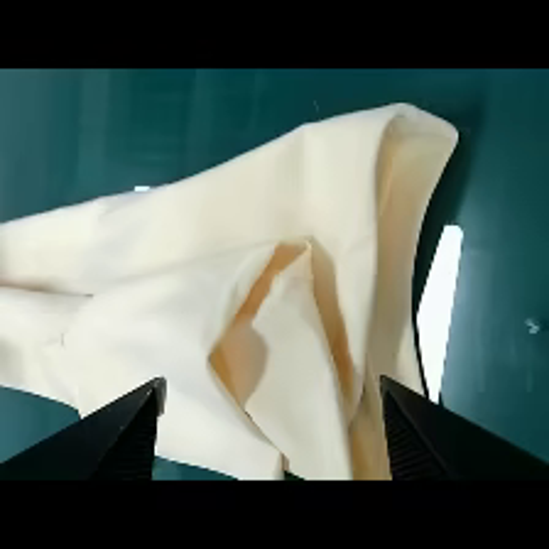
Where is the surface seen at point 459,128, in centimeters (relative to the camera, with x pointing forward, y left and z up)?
(27.2, -10.6, 8.5)

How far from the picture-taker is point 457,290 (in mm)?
279

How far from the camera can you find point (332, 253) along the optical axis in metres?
0.29

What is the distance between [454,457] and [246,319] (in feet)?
0.63

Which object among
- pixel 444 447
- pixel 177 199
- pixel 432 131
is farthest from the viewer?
pixel 177 199

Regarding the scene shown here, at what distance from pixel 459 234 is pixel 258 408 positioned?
137 millimetres

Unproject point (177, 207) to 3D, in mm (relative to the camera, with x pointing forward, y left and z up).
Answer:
(360, 39, 63)

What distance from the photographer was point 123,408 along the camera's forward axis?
14.3 cm

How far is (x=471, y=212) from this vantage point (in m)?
0.27

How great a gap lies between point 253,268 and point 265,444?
97mm

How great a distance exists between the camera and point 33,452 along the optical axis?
118 mm

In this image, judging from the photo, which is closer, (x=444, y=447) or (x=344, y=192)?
(x=444, y=447)

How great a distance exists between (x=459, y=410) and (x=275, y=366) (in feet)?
0.31

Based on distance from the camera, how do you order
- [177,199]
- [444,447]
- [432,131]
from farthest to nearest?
1. [177,199]
2. [432,131]
3. [444,447]

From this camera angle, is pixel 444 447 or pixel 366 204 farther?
pixel 366 204

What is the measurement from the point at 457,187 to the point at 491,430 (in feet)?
0.39

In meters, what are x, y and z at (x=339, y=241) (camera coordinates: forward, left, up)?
(0.283, -0.051, 0.032)

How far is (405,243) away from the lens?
11.04 inches

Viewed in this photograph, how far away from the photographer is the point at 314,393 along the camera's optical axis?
0.919 feet

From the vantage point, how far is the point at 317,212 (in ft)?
0.97

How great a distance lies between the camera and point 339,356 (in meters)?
0.28

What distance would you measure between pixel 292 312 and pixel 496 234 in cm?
10.3
